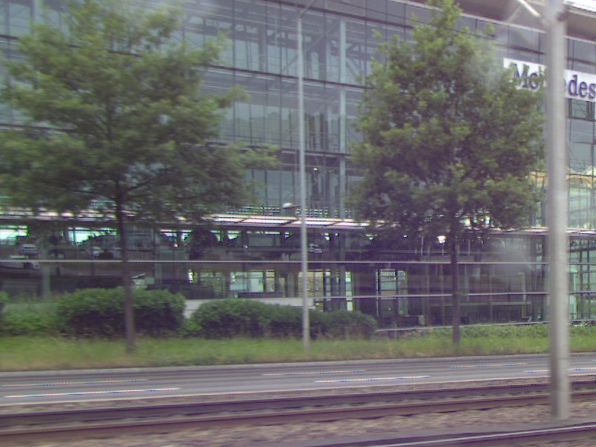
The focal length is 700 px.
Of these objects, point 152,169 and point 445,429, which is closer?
point 445,429

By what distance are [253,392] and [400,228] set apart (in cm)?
1693

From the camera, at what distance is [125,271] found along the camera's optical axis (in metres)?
21.6

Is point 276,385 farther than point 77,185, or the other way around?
point 77,185

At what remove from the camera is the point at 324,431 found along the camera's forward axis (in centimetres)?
817

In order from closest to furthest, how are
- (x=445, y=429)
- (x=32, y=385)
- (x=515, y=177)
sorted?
(x=445, y=429) → (x=32, y=385) → (x=515, y=177)

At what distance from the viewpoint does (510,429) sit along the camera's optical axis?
786 cm

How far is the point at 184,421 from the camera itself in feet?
27.7

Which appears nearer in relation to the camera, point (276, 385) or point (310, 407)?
point (310, 407)

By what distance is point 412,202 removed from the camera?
81.3 feet

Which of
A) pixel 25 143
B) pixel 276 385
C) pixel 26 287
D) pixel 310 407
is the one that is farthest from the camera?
pixel 26 287

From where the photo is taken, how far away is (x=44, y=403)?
10028 mm

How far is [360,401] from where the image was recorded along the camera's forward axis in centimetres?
1076

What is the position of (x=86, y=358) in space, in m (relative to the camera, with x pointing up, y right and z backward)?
(-3.68, -5.87, -20.11)

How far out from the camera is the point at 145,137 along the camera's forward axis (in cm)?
1924

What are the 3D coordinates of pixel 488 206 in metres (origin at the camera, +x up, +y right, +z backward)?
(0.60, 6.80, -24.51)

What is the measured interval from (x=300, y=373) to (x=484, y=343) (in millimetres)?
12109

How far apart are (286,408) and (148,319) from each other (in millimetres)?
19318

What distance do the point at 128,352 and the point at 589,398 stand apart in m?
14.0

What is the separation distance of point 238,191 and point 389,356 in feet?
24.0

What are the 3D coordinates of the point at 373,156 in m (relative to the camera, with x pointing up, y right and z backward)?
(2.21, 2.65, -24.24)

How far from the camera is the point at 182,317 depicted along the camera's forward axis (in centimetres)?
2830

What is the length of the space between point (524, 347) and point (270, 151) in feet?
41.0
